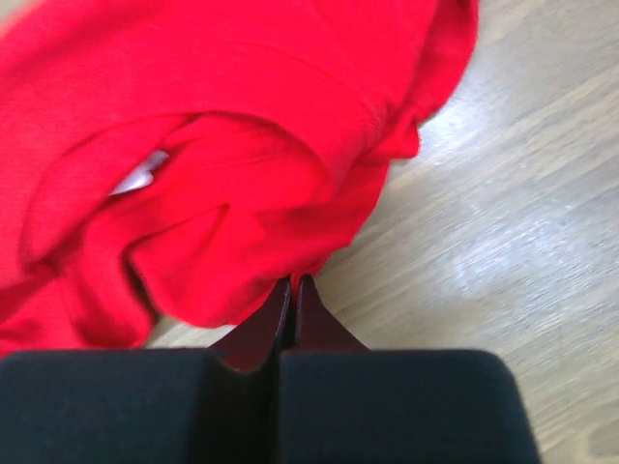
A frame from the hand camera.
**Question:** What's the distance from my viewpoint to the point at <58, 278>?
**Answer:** approx. 6.4 inches

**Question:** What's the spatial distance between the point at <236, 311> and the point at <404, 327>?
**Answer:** approx. 2.7 inches

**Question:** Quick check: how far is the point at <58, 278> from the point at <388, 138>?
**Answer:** approx. 5.9 inches

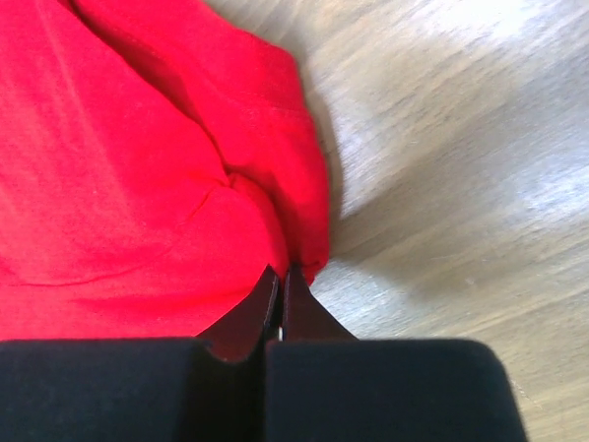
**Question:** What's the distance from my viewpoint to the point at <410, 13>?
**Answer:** approx. 4.6 inches

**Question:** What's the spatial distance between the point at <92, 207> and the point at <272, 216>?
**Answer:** approx. 3.6 inches

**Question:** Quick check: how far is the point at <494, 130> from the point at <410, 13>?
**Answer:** approx. 1.8 inches

